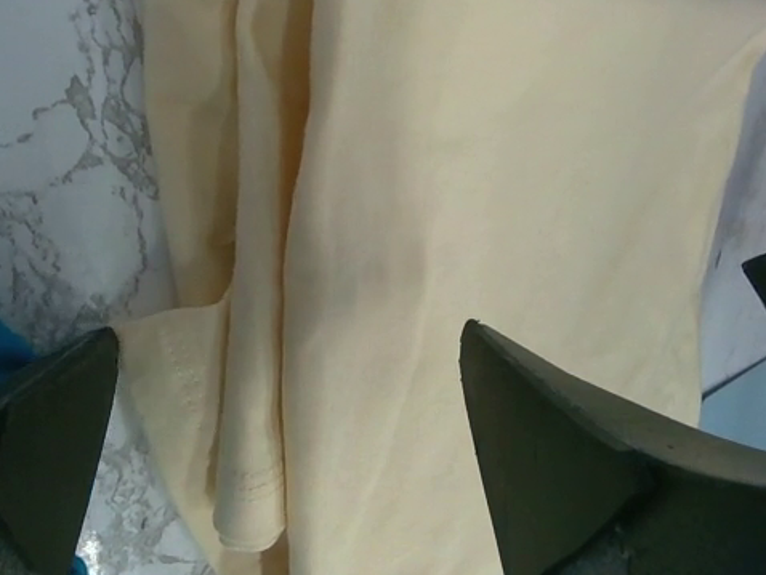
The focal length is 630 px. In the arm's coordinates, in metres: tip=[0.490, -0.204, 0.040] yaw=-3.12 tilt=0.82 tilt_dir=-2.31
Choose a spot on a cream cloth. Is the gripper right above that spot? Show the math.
Cream cloth: at (444, 98)
Spot straight below the gripper: (283, 341)
Error right in the image ≈ 0.045 m
Error up in the image ≈ 0.054 m
Image right, in the arm's axes = (cos(yaw), sin(yaw)) = (cos(-3.12), sin(-3.12)) = (-1.000, -0.022)
Image up, in the arm's axes = (-sin(yaw), cos(yaw)) = (0.022, -1.000)
Move = error right · image right + error up · image up = 0.045 · (-1.000, -0.022) + 0.054 · (0.022, -1.000) = (-0.044, -0.055) m
Target = tip + move = (0.490, -0.204) + (-0.044, -0.055) = (0.446, -0.259) m
Distance to move = √((-0.044)² + (-0.055)²) = 0.070 m
Lined up (within 0.02 m)? 0.070 ≥ 0.02, so no
